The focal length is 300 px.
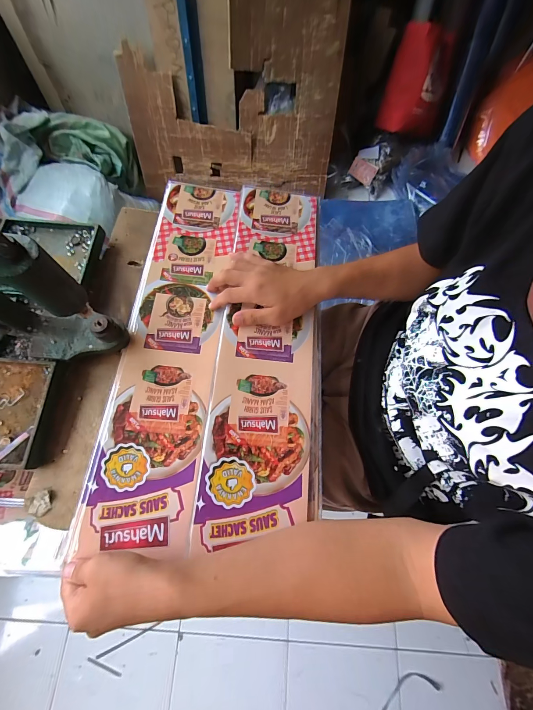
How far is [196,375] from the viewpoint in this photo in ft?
1.376

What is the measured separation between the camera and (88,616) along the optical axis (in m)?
0.287

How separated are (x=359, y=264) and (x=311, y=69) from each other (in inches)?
47.60

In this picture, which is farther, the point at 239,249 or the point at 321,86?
the point at 321,86

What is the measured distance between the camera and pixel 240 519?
35.1 cm

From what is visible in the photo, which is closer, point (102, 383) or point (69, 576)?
point (69, 576)

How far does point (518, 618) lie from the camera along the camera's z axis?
0.222m

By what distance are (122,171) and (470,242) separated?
4.608 ft

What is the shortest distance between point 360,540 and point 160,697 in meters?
1.097

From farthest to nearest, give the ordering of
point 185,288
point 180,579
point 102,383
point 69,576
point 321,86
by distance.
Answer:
point 321,86 > point 185,288 > point 102,383 > point 69,576 > point 180,579

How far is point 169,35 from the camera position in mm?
1011

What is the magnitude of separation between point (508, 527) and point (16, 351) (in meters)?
0.580

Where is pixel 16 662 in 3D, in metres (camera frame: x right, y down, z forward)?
(-0.735, 0.900, 0.907)

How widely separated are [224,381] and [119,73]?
1.369 metres

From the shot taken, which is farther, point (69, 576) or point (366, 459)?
point (366, 459)

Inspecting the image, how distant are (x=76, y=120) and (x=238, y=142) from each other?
66.0cm

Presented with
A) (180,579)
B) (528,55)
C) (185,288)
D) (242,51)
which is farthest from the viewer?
(528,55)

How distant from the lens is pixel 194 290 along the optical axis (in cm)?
46.5

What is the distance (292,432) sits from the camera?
15.20 inches

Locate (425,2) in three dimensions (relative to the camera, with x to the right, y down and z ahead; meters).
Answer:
(0.697, -1.553, 1.268)

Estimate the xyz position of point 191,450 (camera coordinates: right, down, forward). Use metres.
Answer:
(-0.097, 0.122, 0.389)

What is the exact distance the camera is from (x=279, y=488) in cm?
36.5

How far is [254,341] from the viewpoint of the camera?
422 mm
